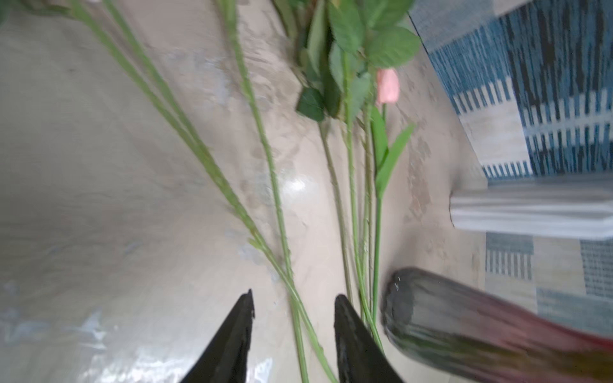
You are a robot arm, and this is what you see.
1. Sweeping upward from the bottom border of the picture, would the stem at (322, 132) be reached before the big leaf at (394, 45)?
Yes
2. If the gripper moved a little to the left in this view, would it get closer to the big leaf at (394, 45)?
No
